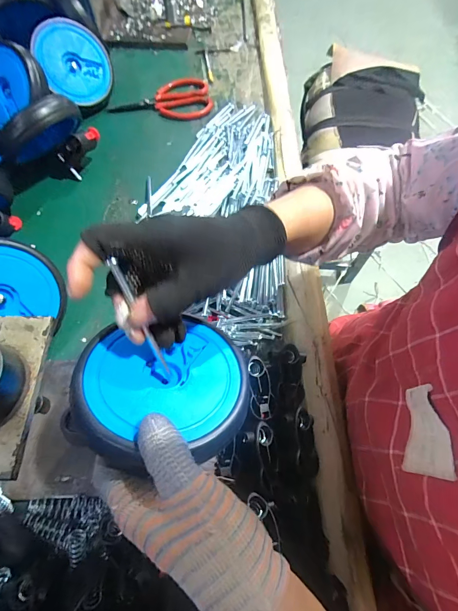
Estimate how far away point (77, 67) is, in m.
0.56
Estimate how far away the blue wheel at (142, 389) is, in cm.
26.0
